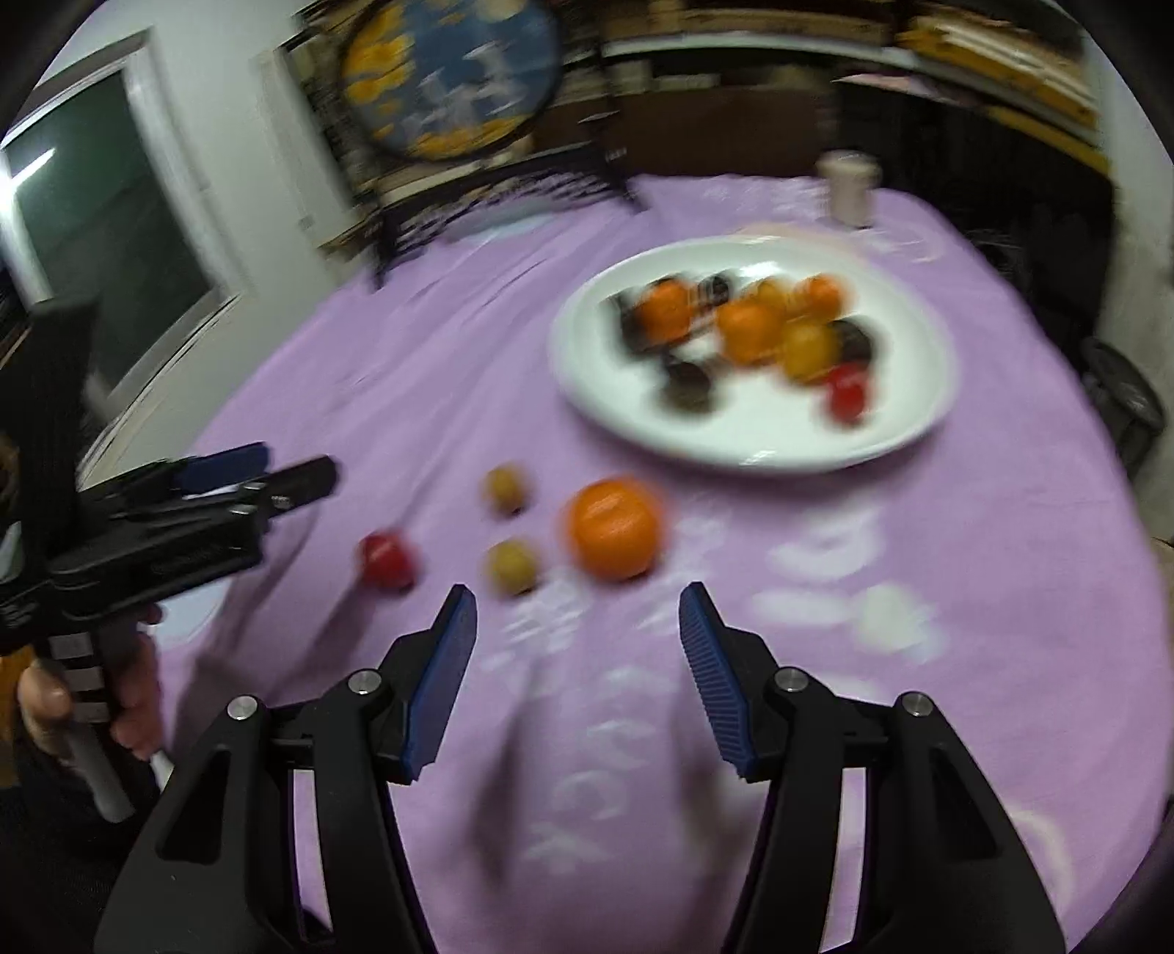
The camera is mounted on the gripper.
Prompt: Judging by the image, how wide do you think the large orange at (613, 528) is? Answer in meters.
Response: I'd estimate 0.042 m.

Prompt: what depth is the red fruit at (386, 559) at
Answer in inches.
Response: 8.1 in from the camera.

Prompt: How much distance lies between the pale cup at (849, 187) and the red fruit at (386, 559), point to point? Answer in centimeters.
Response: roughly 56.4 cm

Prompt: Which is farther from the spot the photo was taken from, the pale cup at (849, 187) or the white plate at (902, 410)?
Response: It would be the pale cup.

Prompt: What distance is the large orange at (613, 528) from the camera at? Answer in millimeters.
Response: Approximately 180 mm.

